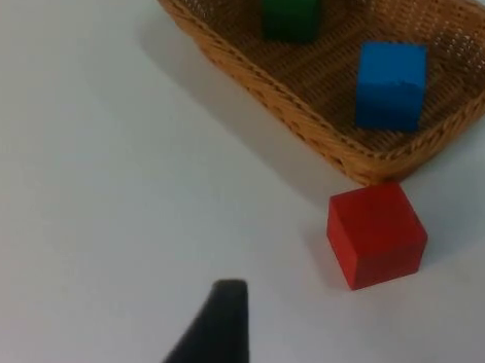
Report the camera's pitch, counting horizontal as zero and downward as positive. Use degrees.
52
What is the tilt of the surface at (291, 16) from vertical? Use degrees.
4
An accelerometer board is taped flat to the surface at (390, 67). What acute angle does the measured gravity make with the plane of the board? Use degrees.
89
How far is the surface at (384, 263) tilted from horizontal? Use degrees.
87
